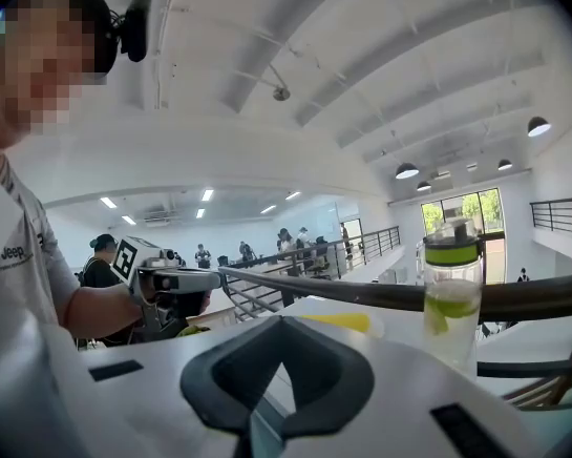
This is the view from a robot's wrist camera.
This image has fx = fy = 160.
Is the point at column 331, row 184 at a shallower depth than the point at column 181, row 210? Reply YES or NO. YES
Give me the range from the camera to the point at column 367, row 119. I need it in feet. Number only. 10.4
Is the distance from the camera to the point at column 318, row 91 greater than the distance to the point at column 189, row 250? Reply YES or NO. NO
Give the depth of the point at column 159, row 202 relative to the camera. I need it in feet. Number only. 15.9
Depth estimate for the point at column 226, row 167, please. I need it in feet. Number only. 7.4
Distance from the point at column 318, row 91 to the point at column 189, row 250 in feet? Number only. 21.0
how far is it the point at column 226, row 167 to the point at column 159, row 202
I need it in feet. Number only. 14.8
